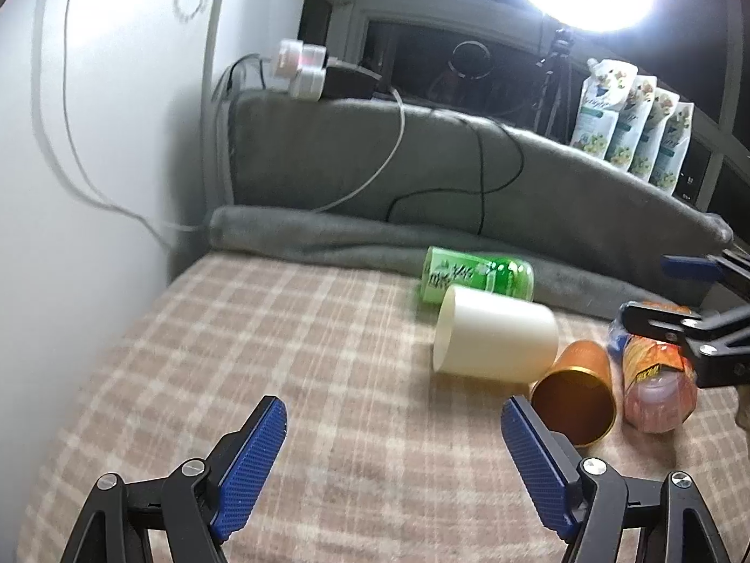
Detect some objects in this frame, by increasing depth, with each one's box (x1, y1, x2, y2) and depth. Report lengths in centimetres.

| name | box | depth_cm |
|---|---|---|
| white refill pouch | [433, 284, 558, 384] | 24.1 |
| orange metallic cup | [530, 340, 616, 447] | 25.2 |
| green bottle | [420, 247, 534, 304] | 32.5 |
| black tripod | [525, 26, 574, 144] | 35.3 |
| gray fabric cushion | [229, 90, 733, 305] | 37.1 |
| gray fabric cushion | [210, 206, 660, 320] | 37.1 |
| white refill pouch | [570, 59, 638, 159] | 40.4 |
| white refill pouch | [605, 76, 657, 172] | 42.4 |

